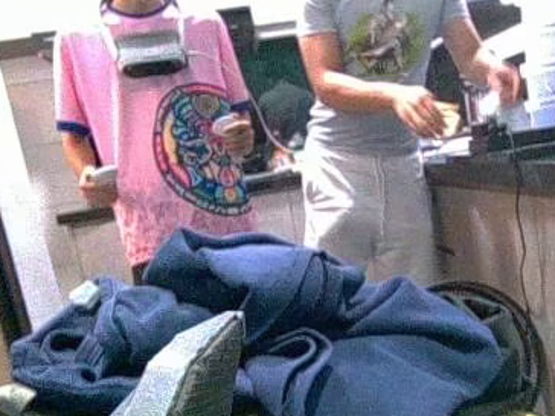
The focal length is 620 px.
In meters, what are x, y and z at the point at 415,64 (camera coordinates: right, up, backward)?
(0.336, 0.345, -1.498)

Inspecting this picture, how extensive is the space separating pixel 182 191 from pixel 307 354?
1169 mm

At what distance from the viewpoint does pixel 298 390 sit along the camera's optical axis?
0.889 ft

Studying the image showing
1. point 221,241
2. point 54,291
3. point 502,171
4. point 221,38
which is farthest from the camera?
point 221,38

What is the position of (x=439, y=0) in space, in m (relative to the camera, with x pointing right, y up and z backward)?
(0.387, 0.491, -1.470)

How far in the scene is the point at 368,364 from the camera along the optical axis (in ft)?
1.033

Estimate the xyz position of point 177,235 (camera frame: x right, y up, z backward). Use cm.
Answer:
(-5.9, -1.7, -38.4)

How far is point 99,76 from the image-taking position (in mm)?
1475

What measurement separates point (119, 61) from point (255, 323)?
1.230 meters

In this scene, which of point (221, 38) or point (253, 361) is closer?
point (253, 361)

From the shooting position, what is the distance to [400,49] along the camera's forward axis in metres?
1.466

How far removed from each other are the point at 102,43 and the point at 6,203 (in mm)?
471

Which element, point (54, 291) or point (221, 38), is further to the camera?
point (221, 38)

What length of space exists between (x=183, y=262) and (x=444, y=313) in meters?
0.156

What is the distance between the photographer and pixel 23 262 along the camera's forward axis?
1200mm

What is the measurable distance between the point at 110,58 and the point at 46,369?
1246mm

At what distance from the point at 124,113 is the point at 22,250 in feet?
1.341

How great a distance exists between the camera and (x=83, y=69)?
4.880 feet

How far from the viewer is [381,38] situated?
1.454m

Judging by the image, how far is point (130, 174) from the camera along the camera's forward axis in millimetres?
1445

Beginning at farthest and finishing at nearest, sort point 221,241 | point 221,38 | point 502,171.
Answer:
point 221,38 > point 502,171 > point 221,241

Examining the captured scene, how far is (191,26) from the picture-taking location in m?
1.519

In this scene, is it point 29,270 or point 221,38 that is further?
point 221,38
